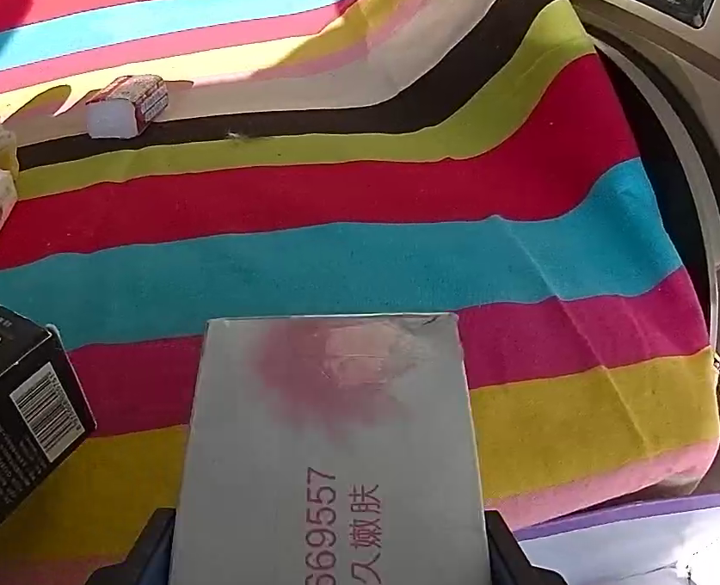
<question>From where this photo was taken, how far away is the spot at pixel (449, 512)?</question>
<answer>The camera is 0.096 m from the spot at pixel (449, 512).</answer>
<question>From where this photo was taken, how far away is the spot at pixel (361, 21)?</question>
<answer>The camera is 0.415 m from the spot at pixel (361, 21).</answer>
<question>From where this photo was taken, how far away is the spot at pixel (362, 552)?</question>
<answer>The camera is 0.090 m from the spot at pixel (362, 552).</answer>
